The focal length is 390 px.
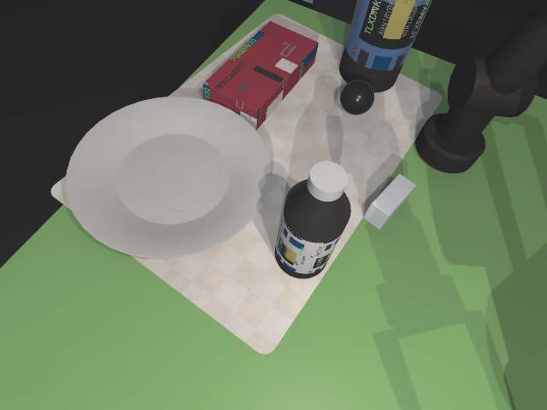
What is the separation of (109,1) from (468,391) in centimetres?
234.2

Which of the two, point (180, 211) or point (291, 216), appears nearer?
point (291, 216)

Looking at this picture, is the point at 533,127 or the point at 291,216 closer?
the point at 291,216

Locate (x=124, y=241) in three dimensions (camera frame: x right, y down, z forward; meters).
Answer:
(-0.152, 0.037, 0.397)

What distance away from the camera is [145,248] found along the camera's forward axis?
0.395 meters

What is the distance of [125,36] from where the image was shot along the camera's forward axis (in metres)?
1.919

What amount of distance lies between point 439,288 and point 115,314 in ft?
1.095

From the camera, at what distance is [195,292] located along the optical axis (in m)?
0.394

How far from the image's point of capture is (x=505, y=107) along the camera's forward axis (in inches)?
16.28

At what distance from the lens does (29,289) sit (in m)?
0.382

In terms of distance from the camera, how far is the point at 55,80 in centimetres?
172.3

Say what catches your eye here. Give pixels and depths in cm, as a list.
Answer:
- block (389, 201): 43.3 cm
- ball (357, 97): 50.9 cm
- plate (168, 177): 45.9 cm
- box (261, 73): 51.9 cm

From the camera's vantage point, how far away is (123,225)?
41.4 centimetres

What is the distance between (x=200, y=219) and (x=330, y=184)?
184 millimetres

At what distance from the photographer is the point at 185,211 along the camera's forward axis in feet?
1.434

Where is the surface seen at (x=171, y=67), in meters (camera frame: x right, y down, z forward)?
(-0.479, -0.647, 1.833)

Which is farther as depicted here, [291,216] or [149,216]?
[149,216]

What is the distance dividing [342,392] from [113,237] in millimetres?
269
